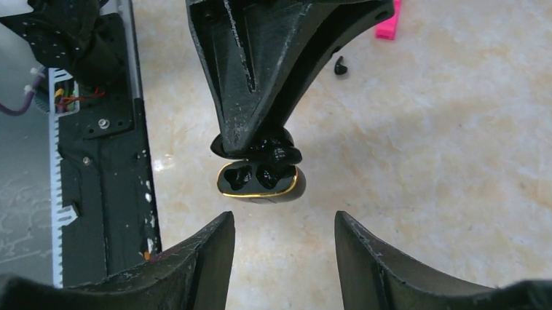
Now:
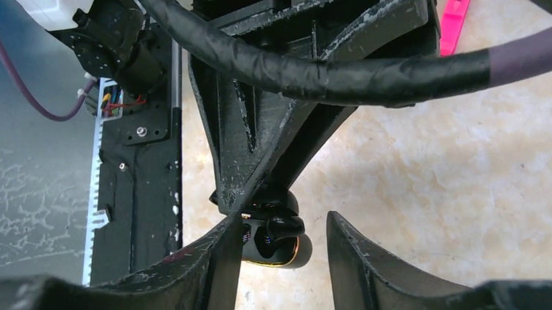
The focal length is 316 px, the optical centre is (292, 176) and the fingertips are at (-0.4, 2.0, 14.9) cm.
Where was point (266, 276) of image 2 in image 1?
[247, 247]
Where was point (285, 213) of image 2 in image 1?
[284, 144]
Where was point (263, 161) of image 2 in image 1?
[263, 98]
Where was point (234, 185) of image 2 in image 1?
[237, 124]
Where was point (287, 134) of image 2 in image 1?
[283, 72]
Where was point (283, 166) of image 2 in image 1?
[277, 107]
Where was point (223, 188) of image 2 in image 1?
[227, 129]
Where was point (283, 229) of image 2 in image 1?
[283, 159]
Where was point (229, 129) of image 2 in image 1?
[228, 77]
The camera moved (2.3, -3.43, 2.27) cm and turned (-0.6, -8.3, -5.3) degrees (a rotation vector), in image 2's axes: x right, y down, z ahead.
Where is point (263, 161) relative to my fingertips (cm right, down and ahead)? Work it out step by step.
Match in image 1: (263, 98)
Lens distortion: small
With the camera's turn undone = (263, 98) rotated by (0.6, 8.3, 5.3) degrees = (316, 94)
Shift in y = 94 − 161 = -67 px
Pixels from centre = 94 − 176 = -82 px
Depth = (focal length × move down − pixels from centre × move ahead) / shift = (316 × (-3.43) − (-82) × 2.27) / (-67) = (-1083.88 − (-186.14)) / (-67) = -897.74 / (-67) = 13.4 cm
Right of the camera = (x − centre x) × depth / focal length = (263 − 292) × 13.4 / 316 = -1.2 cm
Down from the camera = (y − centre y) × depth / focal length = (161 − 176) × 13.4 / 316 = -0.6 cm
From the fingertips = (right, down, depth) − fingertips = (-1.2, -0.6, 13.4) − (-0.4, 2.0, 14.9) = (-0.8, -2.6, -1.5) cm
If I closed now, would that point be between the fingertips? no
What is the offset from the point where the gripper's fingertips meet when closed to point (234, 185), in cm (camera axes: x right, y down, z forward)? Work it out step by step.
Match in image 1: (237, 124)
Lens distortion: small
With the camera's turn undone = (237, 124) rotated by (0.6, 8.3, 5.3) degrees = (288, 119)
Shift in y = 119 − 185 = -66 px
Pixels from centre = 119 − 176 = -57 px
Depth = (focal length × move down − pixels from centre × move ahead) / shift = (316 × (-3.43) − (-57) × 2.27) / (-66) = (-1083.88 − (-129.39)) / (-66) = -954.49 / (-66) = 14.5 cm
Right of the camera = (x − centre x) × depth / focal length = (234 − 292) × 14.5 / 316 = -2.7 cm
Down from the camera = (y − centre y) × depth / focal length = (185 − 176) × 14.5 / 316 = 0.4 cm
From the fingertips = (right, down, depth) − fingertips = (-2.7, 0.4, 14.5) − (-0.4, 2.0, 14.9) = (-2.3, -1.6, -0.4) cm
If I closed now, would that point be between the fingertips? maybe
